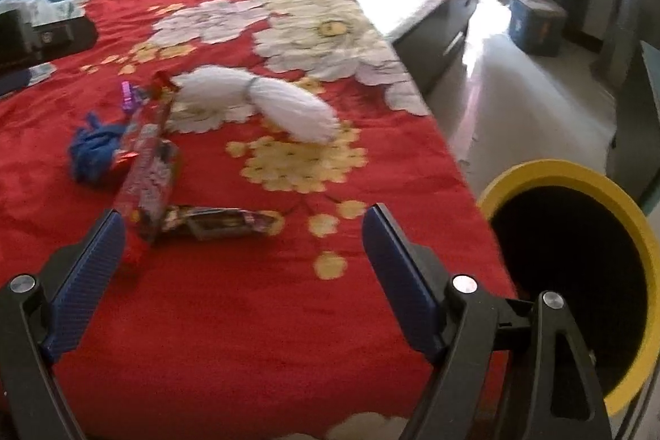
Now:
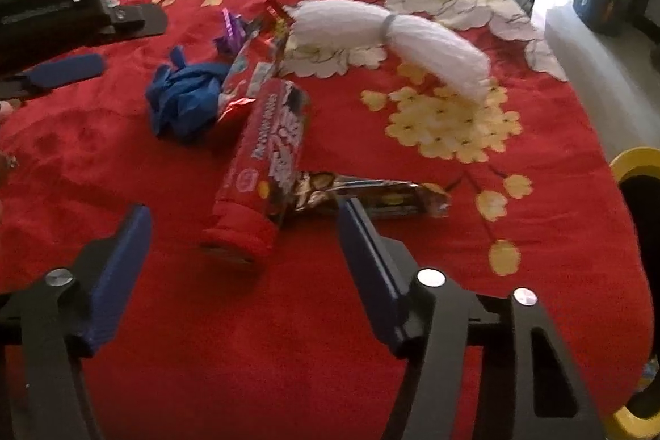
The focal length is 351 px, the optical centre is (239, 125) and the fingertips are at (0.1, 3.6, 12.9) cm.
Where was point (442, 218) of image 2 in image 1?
[276, 235]
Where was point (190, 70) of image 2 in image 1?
[100, 130]
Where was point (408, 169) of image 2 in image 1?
[253, 200]
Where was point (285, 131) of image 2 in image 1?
[155, 175]
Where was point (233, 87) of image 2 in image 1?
[126, 144]
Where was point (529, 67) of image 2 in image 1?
[388, 107]
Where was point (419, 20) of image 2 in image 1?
[274, 81]
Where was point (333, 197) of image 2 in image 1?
[186, 222]
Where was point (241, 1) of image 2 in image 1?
[150, 69]
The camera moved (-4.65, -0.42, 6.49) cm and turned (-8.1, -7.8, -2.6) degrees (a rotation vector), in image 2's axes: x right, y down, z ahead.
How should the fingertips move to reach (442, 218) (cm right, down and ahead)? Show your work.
Same point in image 1: (276, 235)
Lens distortion: too large to triangulate
Depth by eye ≈ 13.8 cm
Right of the camera ≈ 9.4 cm
Down from the camera ≈ 4.3 cm
Offset = (right, down, depth) − fingertips = (9.4, 4.3, 13.8) − (0.1, 3.6, 12.9) = (9.3, 0.7, 0.9) cm
Between the fingers? no
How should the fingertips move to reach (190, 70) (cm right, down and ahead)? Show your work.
Same point in image 1: (100, 130)
Lens distortion: too large to triangulate
Depth by eye ≈ 22.3 cm
Right of the camera = (x − centre x) × depth ÷ focal length = (190 − 239) × 22.3 ÷ 351 = -3.1 cm
Down from the camera = (y − centre y) × depth ÷ focal length = (70 − 125) × 22.3 ÷ 351 = -3.5 cm
Offset = (right, down, depth) − fingertips = (-3.1, -3.5, 22.3) − (0.1, 3.6, 12.9) = (-3.2, -7.1, 9.4) cm
Between the fingers? no
